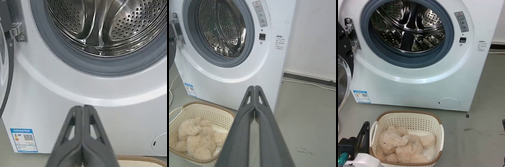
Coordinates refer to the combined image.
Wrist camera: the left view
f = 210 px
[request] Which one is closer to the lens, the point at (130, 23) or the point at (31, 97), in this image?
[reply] The point at (31, 97).
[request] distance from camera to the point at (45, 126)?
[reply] 602 mm.
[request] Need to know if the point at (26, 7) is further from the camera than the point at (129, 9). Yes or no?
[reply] No.
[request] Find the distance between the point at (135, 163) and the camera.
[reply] 504 mm.
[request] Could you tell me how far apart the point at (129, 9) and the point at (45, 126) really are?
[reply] 489 mm.
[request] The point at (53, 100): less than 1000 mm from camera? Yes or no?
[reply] Yes.
